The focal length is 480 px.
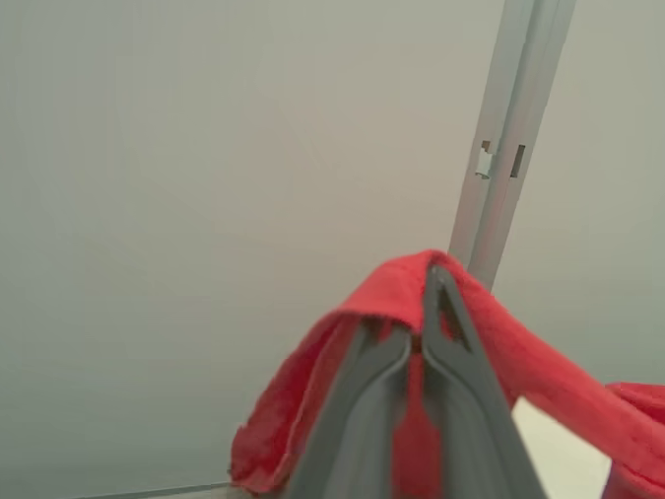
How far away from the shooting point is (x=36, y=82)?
0.337 metres

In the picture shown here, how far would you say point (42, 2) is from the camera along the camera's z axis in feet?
1.042

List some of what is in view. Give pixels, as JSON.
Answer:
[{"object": "wall", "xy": [65, 165]}]

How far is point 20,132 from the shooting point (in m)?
0.350

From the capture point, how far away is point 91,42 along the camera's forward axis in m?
0.333

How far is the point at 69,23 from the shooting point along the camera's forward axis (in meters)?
0.326

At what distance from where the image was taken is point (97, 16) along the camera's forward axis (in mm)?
327

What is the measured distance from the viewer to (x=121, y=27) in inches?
13.11

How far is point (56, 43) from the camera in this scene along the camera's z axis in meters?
0.329
